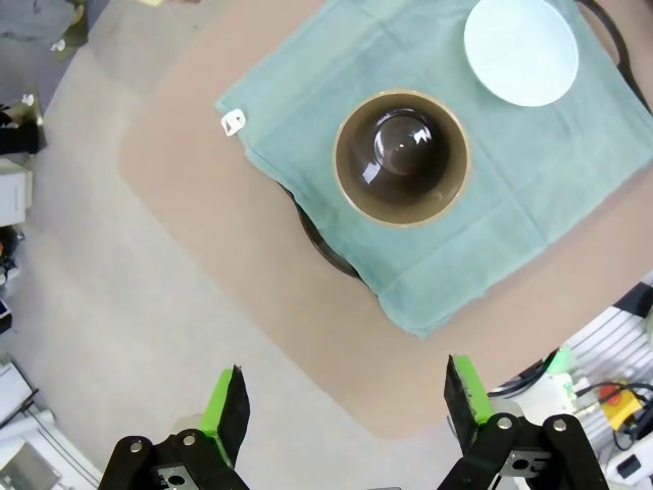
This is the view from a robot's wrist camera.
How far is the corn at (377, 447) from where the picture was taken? I don't see any corn in this image.
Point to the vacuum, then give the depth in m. I can't answer that: there isn't a vacuum in the photo.
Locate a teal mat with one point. (510, 195)
